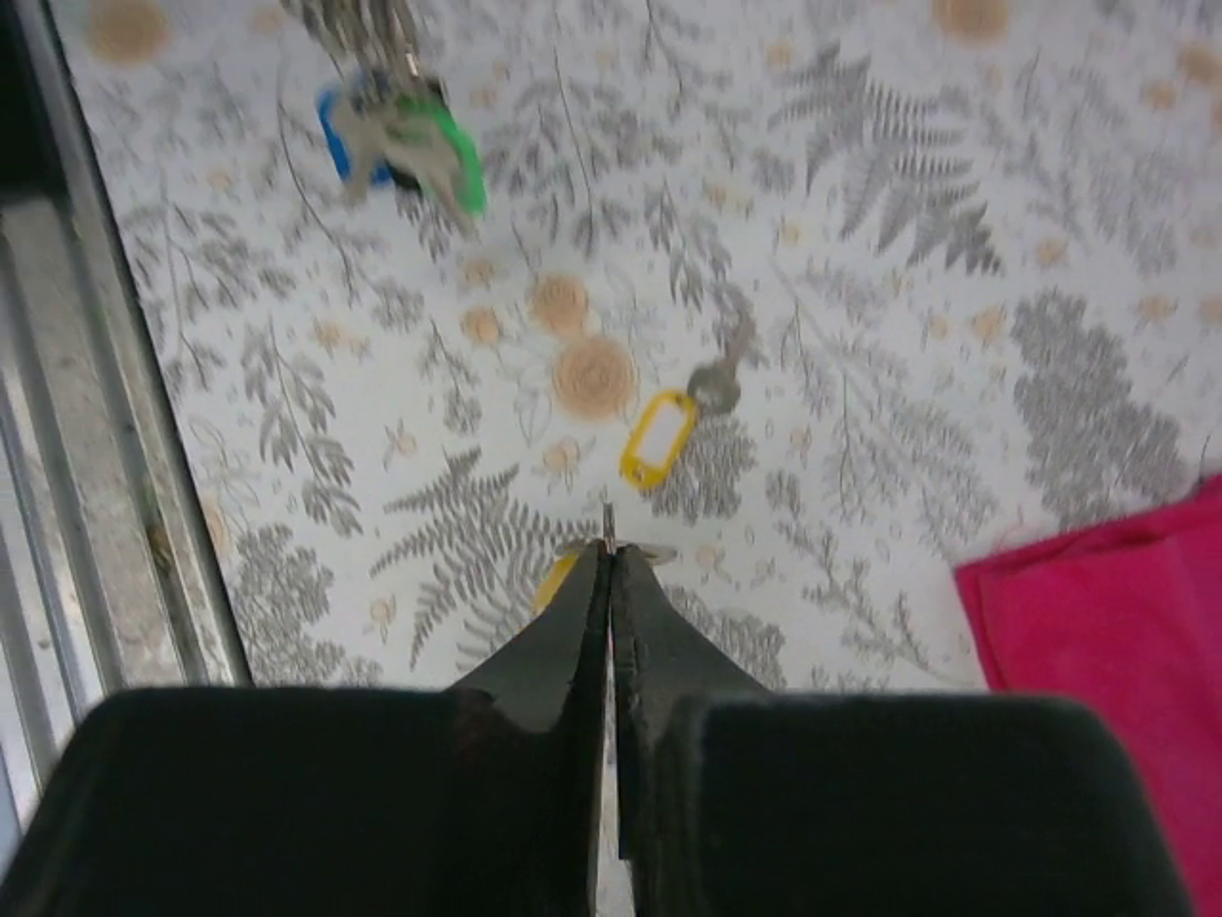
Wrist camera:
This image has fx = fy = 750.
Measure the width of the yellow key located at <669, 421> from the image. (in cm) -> 2.3 cm
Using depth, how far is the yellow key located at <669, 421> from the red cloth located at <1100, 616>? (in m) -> 0.204 m
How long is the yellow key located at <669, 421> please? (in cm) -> 4.8 cm
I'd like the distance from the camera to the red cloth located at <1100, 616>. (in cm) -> 31.7 cm
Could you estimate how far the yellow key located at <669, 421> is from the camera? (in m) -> 0.344 m
